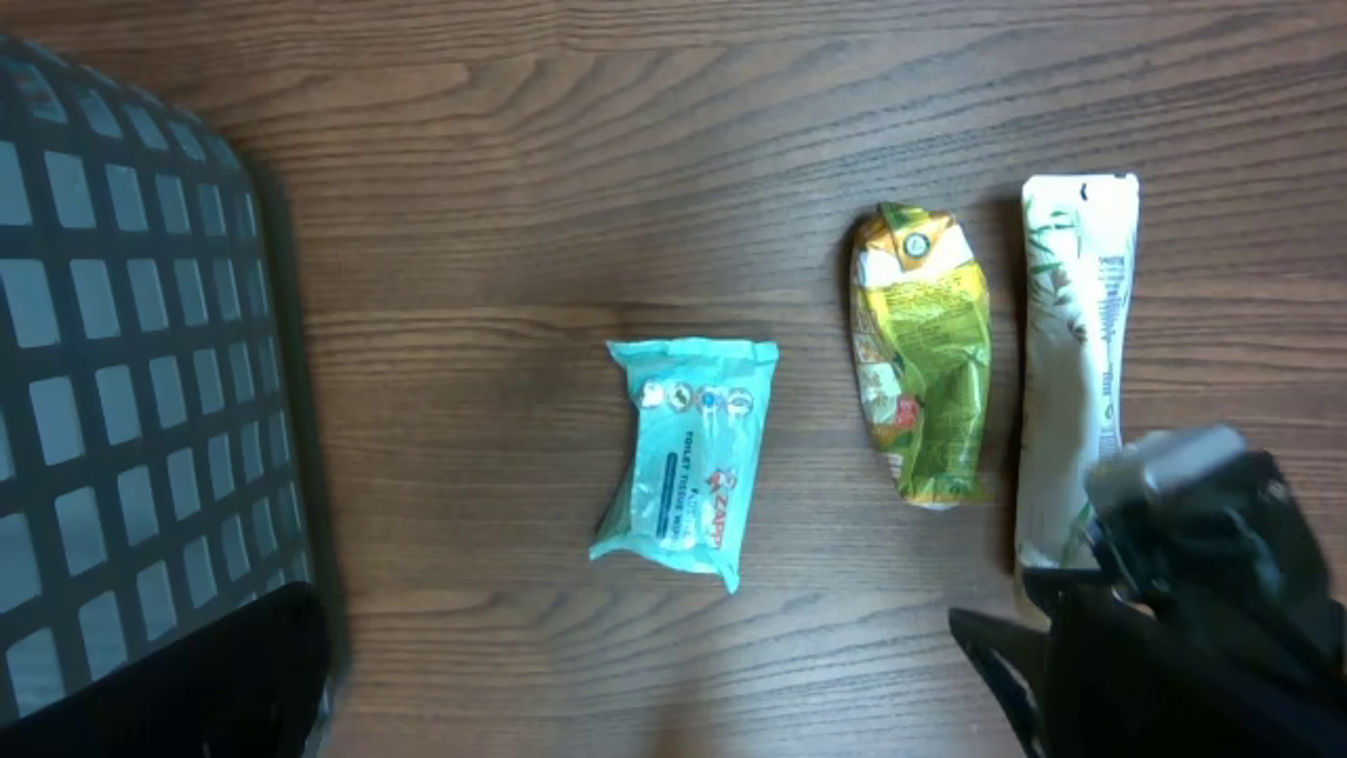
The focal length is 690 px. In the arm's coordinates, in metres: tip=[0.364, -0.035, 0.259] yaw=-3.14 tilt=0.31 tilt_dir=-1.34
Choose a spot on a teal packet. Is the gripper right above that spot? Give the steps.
Teal packet: at (699, 380)
Going straight down, the gripper lands at: (709, 372)
Gap right in the picture ≈ -0.005 m
Gap up in the picture ≈ -0.003 m
Picture right, in the arm's axes = (cos(yaw), sin(yaw)) = (cos(-3.14), sin(-3.14)) = (-1.000, -0.002)
Picture up, in the arm's axes = (-sin(yaw), cos(yaw)) = (0.002, -1.000)
Move = gap right × picture right + gap up × picture up = -0.005 × (-1.000, -0.002) + (-0.003) × (0.002, -1.000) = (0.005, 0.003) m
Target = tip + move = (0.364, -0.035) + (0.005, 0.003) = (0.369, -0.032) m
Length of the move = √(0.005² + 0.003²) = 0.006 m
Lined up (within 0.02 m)? 0.006 < 0.02, so yes
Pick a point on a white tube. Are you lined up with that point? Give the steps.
White tube: at (1082, 209)
Going straight down, the gripper lands at: (709, 372)
Gap right in the picture ≈ 0.159 m
Gap up in the picture ≈ 0.079 m
Picture right, in the arm's axes = (cos(yaw), sin(yaw)) = (cos(-3.14), sin(-3.14)) = (-1.000, -0.002)
Picture up, in the arm's axes = (-sin(yaw), cos(yaw)) = (0.002, -1.000)
Move = gap right × picture right + gap up × picture up = 0.159 × (-1.000, -0.002) + 0.079 × (0.002, -1.000) = (-0.159, -0.079) m
Target = tip + move = (0.364, -0.035) + (-0.159, -0.079) = (0.205, -0.114) m
Length of the move = √((-0.159)² + (-0.079)²) = 0.178 m
Lined up (within 0.02 m)? 0.178 ≥ 0.02, so no
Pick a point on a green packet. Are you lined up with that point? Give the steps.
Green packet: at (918, 285)
Going straight down, the gripper lands at: (709, 372)
Gap right in the picture ≈ 0.089 m
Gap up in the picture ≈ 0.046 m
Picture right, in the arm's axes = (cos(yaw), sin(yaw)) = (cos(-3.14), sin(-3.14)) = (-1.000, -0.002)
Picture up, in the arm's axes = (-sin(yaw), cos(yaw)) = (0.002, -1.000)
Move = gap right × picture right + gap up × picture up = 0.089 × (-1.000, -0.002) + 0.046 × (0.002, -1.000) = (-0.089, -0.046) m
Target = tip + move = (0.364, -0.035) + (-0.089, -0.046) = (0.275, -0.081) m
Length of the move = √((-0.089)² + (-0.046)²) = 0.100 m
Lined up (within 0.02 m)? 0.100 ≥ 0.02, so no
